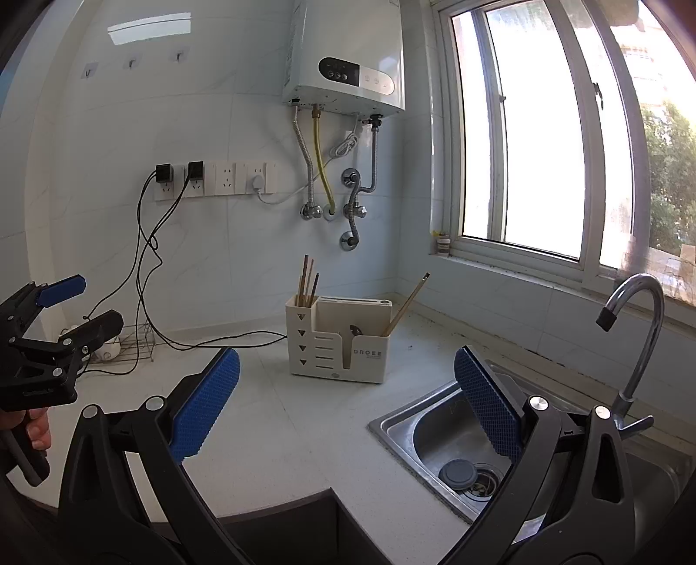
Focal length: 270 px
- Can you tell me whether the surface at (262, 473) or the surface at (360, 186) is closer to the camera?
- The surface at (262, 473).
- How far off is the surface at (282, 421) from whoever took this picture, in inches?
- About 16.7 inches.
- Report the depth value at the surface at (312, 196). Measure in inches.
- About 29.1 inches.
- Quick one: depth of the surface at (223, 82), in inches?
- About 21.3 inches.
